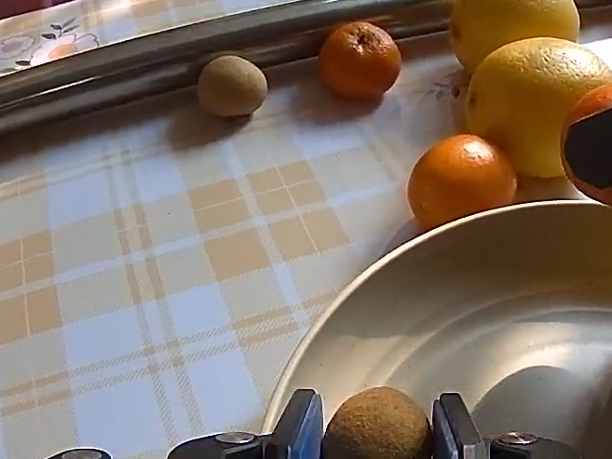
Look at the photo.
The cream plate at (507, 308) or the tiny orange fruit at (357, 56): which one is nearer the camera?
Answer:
The cream plate
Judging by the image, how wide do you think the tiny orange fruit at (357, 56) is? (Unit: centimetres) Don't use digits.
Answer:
Four centimetres
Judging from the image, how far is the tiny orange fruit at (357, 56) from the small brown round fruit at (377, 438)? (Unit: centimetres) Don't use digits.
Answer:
Nineteen centimetres
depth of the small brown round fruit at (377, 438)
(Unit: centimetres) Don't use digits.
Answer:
Fourteen centimetres
